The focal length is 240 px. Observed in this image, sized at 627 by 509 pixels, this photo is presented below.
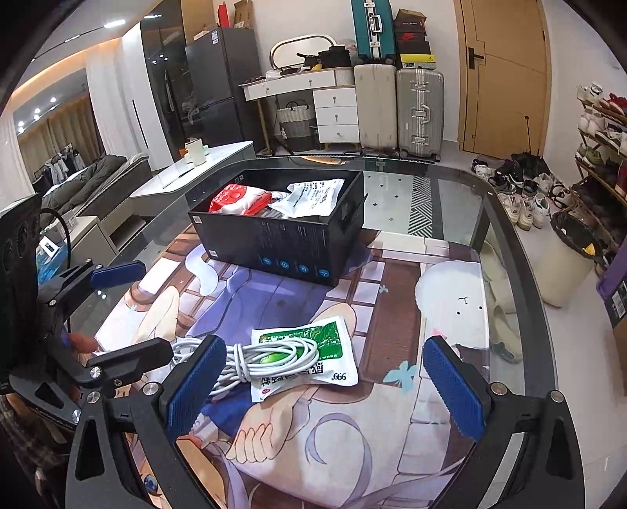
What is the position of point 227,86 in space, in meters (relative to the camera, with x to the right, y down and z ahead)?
(-0.874, -1.644, 1.538)

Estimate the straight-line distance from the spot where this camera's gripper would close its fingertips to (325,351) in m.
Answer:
0.053

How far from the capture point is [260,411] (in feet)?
0.510

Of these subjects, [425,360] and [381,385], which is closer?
[425,360]

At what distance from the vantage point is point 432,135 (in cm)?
142.2

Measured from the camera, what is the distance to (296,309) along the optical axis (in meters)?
0.223

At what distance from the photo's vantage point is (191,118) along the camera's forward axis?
1.939 m

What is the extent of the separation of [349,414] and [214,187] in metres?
0.611

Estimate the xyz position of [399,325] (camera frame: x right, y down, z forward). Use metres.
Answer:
(0.064, 0.047, 0.199)

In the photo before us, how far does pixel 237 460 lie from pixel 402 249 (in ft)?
0.865

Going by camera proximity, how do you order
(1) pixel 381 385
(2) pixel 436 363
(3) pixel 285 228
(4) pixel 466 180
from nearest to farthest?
(2) pixel 436 363 < (1) pixel 381 385 < (3) pixel 285 228 < (4) pixel 466 180

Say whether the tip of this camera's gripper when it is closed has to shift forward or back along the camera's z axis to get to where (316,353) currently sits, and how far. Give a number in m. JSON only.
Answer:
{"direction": "forward", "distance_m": 0.042}

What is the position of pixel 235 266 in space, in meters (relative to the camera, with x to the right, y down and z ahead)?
(-0.108, -0.006, 0.276)

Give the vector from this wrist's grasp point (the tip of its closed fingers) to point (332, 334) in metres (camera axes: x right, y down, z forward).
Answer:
(0.004, 0.015, 0.061)

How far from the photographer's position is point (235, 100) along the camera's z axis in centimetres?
164.4

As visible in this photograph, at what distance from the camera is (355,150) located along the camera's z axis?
175.4 cm

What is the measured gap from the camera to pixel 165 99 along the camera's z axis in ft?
5.827

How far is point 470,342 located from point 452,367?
123 mm

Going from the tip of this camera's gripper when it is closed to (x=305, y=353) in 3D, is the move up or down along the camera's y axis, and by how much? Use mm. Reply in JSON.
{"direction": "down", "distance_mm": 24}

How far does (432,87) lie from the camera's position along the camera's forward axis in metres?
1.156

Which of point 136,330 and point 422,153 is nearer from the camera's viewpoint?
point 136,330

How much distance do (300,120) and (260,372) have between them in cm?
208.6

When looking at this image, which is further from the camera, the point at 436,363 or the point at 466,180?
the point at 466,180

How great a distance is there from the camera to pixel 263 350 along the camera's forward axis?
0.174 meters

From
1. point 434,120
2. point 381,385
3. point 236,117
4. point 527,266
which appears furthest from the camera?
point 236,117

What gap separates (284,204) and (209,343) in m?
0.166

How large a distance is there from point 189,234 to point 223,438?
1.038 ft
